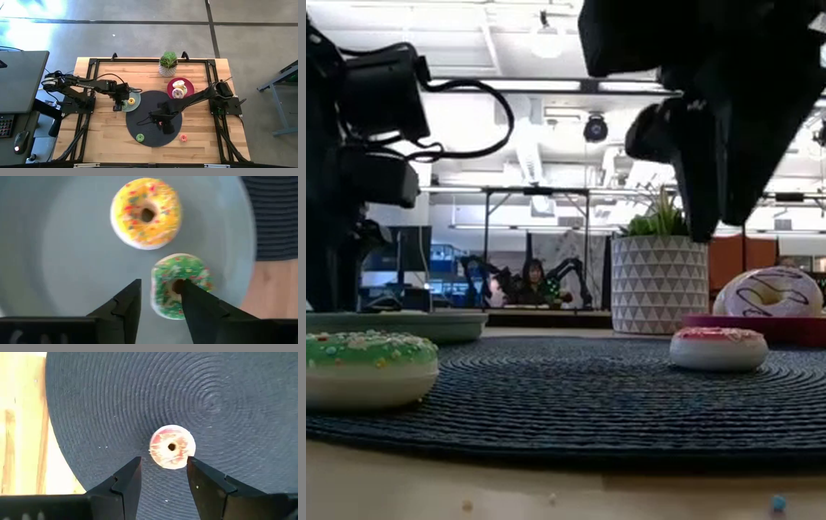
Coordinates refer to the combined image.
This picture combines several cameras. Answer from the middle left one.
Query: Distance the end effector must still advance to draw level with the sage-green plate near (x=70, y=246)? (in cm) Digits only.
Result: 2.8
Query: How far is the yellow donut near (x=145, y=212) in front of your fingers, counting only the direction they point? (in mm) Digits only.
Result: 22
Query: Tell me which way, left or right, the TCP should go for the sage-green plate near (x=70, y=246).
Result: left
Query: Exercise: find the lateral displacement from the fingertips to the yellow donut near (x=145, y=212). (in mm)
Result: left 14
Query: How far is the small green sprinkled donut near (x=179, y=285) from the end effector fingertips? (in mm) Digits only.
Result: 11
